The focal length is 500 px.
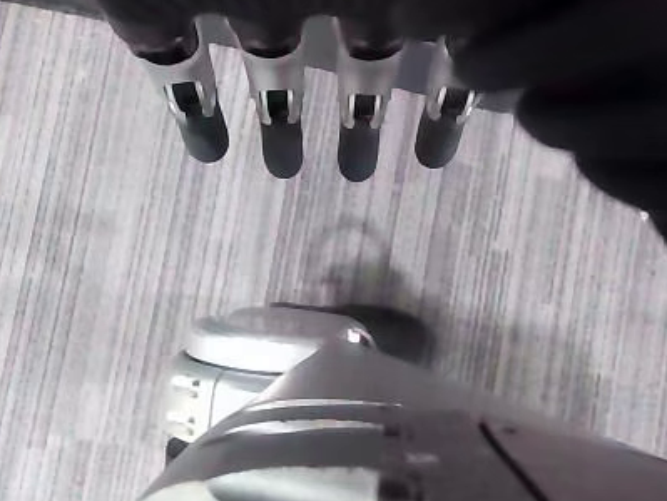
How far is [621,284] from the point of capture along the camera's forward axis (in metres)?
0.596

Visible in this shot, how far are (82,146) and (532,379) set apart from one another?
23.06 inches

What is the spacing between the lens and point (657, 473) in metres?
0.096

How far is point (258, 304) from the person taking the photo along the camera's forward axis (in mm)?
583

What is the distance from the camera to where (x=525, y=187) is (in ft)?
1.996

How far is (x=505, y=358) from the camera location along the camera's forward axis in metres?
0.581

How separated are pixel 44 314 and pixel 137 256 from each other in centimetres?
12.2

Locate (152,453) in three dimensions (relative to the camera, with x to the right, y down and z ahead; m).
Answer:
(-0.203, 0.230, 0.558)

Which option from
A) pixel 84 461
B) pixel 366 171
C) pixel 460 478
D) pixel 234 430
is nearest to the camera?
pixel 460 478

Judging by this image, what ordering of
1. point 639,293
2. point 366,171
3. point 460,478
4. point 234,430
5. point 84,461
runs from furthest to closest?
point 639,293
point 84,461
point 366,171
point 234,430
point 460,478

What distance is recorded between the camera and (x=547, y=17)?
0.061 meters

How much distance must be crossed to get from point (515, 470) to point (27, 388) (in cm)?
60.7

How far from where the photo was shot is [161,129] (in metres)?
0.602

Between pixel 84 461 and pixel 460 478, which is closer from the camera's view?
pixel 460 478

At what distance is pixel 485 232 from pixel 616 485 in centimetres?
53.2

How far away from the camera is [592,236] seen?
0.603 metres

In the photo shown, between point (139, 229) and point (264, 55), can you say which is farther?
point (139, 229)

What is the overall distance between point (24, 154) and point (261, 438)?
2.000ft

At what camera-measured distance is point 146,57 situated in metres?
0.121

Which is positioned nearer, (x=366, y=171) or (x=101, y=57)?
(x=366, y=171)

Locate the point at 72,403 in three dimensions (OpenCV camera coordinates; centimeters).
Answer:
(-29.3, 17.3, 56.1)

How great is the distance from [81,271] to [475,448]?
22.30 inches

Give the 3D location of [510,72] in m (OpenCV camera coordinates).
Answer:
(0.024, -0.024, 0.070)
